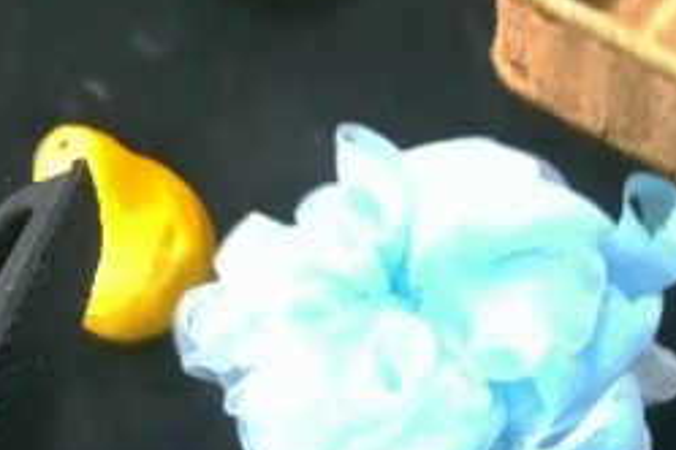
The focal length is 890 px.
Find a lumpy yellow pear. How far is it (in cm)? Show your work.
Position in the image: (156, 258)
Edge pixels: (98, 131), (167, 329)
Size in the image = sqrt((167 - 98)^2 + (329 - 131)^2) = 210 px
Physical size: about 7.9 cm
Distance from the camera = focal length * physical size / size in the image = 890 * 7.9 / 210 = 33.5 cm
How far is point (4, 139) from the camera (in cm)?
43.1
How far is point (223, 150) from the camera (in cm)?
40.4
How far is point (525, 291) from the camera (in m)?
0.252
